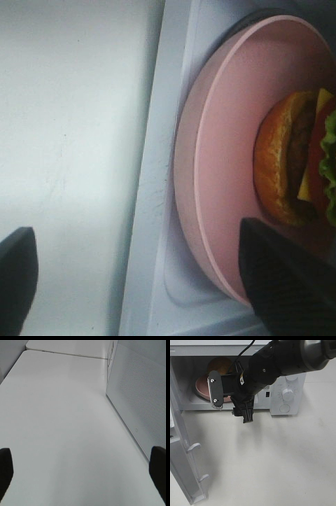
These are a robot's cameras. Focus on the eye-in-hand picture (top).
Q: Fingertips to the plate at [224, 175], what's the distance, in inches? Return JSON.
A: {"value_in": 6.0}
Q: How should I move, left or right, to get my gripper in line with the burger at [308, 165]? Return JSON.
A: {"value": "right"}
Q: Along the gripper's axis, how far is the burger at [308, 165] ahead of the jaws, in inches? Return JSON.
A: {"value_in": 4.5}
